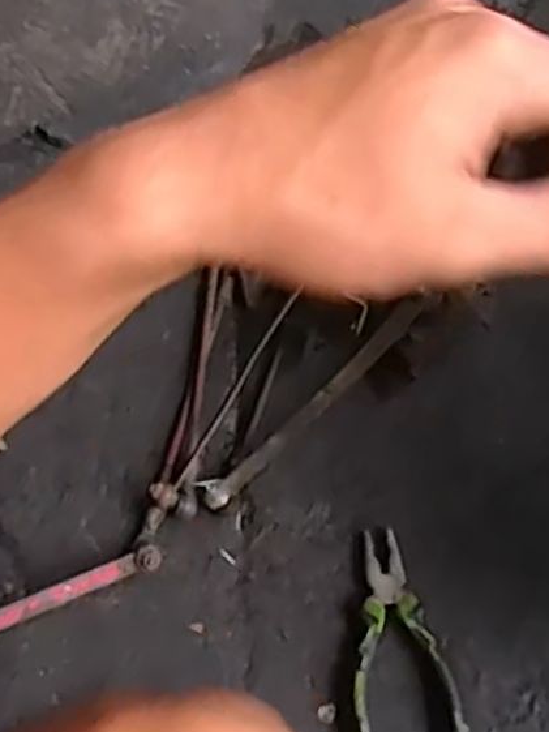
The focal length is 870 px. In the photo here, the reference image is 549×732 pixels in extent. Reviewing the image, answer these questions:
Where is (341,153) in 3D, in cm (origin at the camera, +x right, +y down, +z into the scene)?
(1.5, -4.9, 19.9)

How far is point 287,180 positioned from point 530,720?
1.771 feet

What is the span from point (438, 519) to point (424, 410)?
8.7 cm

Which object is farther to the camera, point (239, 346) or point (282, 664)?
point (239, 346)

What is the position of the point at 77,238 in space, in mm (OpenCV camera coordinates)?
(-47, -31, 211)

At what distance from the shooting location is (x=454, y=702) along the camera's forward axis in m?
0.610

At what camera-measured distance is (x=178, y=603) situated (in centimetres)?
65.6

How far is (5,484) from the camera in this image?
0.706m

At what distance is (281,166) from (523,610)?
1.768ft

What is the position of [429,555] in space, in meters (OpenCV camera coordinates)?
(0.119, 0.145, 0.667)

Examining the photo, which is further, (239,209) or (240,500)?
(240,500)

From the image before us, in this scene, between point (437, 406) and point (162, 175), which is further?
point (437, 406)

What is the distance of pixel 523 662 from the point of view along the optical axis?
2.082ft

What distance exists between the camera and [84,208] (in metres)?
0.211

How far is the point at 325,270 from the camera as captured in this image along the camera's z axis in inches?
8.16

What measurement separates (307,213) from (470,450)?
52.2 centimetres

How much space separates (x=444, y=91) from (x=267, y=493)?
1.717 ft

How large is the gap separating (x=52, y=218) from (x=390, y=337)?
0.503 m

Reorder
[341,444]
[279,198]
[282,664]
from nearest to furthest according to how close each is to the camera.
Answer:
[279,198]
[282,664]
[341,444]

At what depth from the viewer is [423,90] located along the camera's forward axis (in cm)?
19.9

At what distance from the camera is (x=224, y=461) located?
718mm

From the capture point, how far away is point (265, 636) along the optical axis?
64.8 cm

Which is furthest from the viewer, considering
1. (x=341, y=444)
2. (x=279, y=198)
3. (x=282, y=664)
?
(x=341, y=444)
